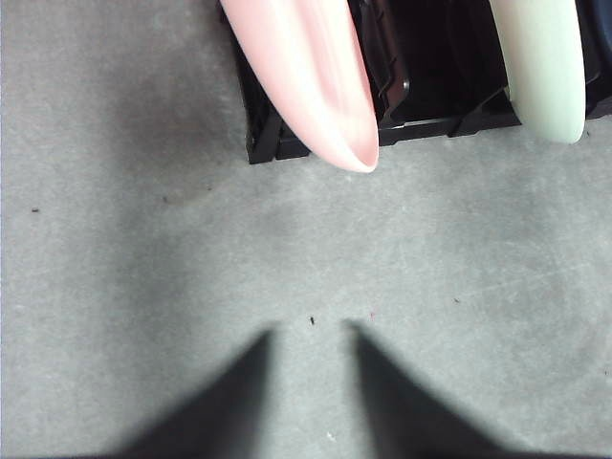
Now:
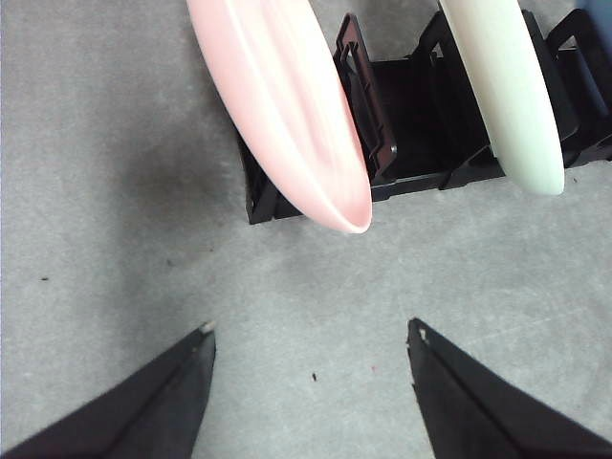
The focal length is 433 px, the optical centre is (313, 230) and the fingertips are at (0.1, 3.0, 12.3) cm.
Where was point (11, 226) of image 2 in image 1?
[0, 154]
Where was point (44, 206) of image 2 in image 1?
[33, 134]
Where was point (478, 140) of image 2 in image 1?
[494, 82]
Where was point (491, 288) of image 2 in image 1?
[494, 240]
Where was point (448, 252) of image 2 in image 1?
[454, 202]
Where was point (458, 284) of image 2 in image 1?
[461, 235]
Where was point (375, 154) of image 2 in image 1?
[385, 92]
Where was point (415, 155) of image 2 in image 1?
[425, 97]
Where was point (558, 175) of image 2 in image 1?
[579, 122]
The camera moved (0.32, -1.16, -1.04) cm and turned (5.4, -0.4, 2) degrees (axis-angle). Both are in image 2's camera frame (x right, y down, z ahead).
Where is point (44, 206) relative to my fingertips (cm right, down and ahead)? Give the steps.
Same point in image 1: (33, 134)
Lens distortion: small
Without the rotation = (33, 134) rotated by (-5.4, 0.4, -2) degrees = (39, 186)
Parallax in y = 186 - 206 = -20 px
Pixels from centre = 186 - 230 = -44 px
Depth = (focal length * move down - pixels from centre * move ahead) / parallax = (433 * (-1.16) - (-44) * (-1.04)) / (-20) = (-502.28 - 45.76) / (-20) = -548.04 / (-20) = 27.4 cm
Right of the camera = (x - centre x) * depth / focal length = (44 - 313) * 27.4 / 433 = -17.0 cm
Down from the camera = (y - centre y) * depth / focal length = (206 - 230) * 27.4 / 433 = -1.5 cm
From the fingertips = (right, down, depth) - fingertips = (-17.0, -1.5, 27.4) - (0.1, 3.0, 12.3) = (-17.1, -4.5, 15.1) cm
Between the fingers? no
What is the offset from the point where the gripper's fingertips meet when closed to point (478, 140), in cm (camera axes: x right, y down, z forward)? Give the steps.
Same point in image 1: (494, 82)
Lens distortion: small
Without the rotation = (494, 82) rotated by (-5.4, 0.4, -2) degrees = (488, 120)
Parallax in y = 120 - 140 = -20 px
Pixels from centre = 120 - 230 = -110 px
Depth = (focal length * move down - pixels from centre * move ahead) / parallax = (433 * (-1.16) - (-110) * (-1.04)) / (-20) = (-502.28 - 114.4) / (-20) = -616.68 / (-20) = 30.8 cm
Right of the camera = (x - centre x) * depth / focal length = (478 - 313) * 30.8 / 433 = 11.7 cm
Down from the camera = (y - centre y) * depth / focal length = (140 - 230) * 30.8 / 433 = -6.4 cm
From the fingertips = (right, down, depth) - fingertips = (11.7, -6.4, 30.8) - (0.1, 3.0, 12.3) = (11.6, -9.4, 18.5) cm
Between the fingers? no
